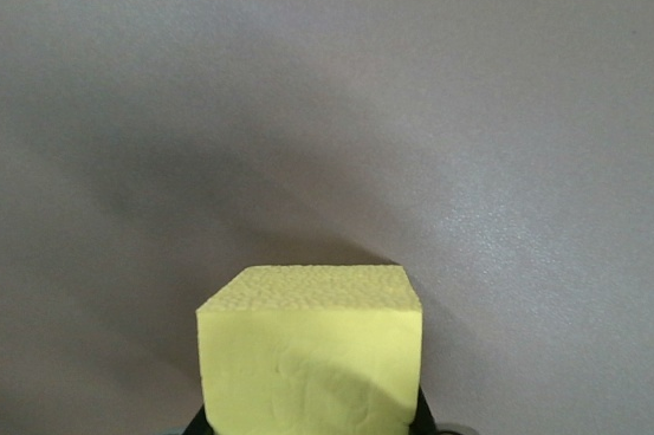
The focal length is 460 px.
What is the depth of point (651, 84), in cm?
16.3
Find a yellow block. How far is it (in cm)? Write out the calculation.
Pixel: (311, 346)
Edge pixels: (202, 388), (416, 388)
Size in the image = 416 − 202 = 214 px
Real size ≈ 5.6 cm
Depth = focal length × real size / size in the image = 460 × 5.6 / 214 = 12.0 cm
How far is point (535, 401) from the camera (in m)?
0.178
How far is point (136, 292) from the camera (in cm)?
17.7
